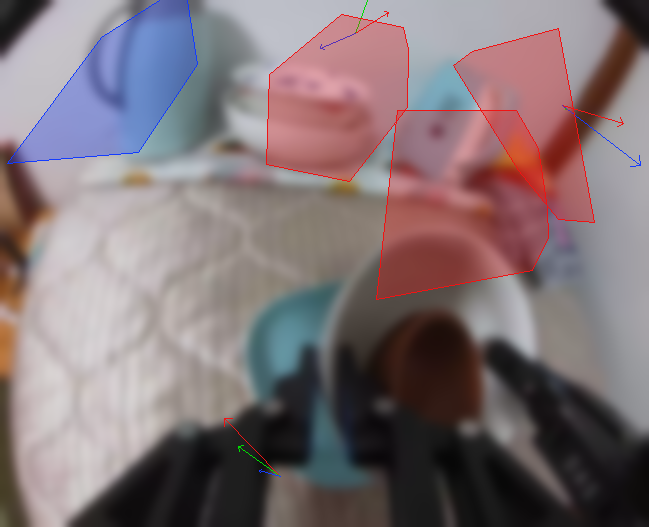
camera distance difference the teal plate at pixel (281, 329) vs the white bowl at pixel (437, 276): 54 mm.
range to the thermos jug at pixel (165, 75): 208 mm.
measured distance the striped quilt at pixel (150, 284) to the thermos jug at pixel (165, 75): 226 mm.
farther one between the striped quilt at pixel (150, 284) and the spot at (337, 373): The striped quilt at pixel (150, 284).
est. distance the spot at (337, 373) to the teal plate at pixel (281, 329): 109 mm.
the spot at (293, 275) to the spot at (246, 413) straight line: 183 mm.
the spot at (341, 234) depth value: 294 mm.
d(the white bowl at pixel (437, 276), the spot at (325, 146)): 198 mm.
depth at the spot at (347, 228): 302 mm.
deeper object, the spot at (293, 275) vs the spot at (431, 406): The spot at (293, 275).
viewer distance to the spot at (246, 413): 71 mm.
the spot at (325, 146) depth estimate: 277 mm.
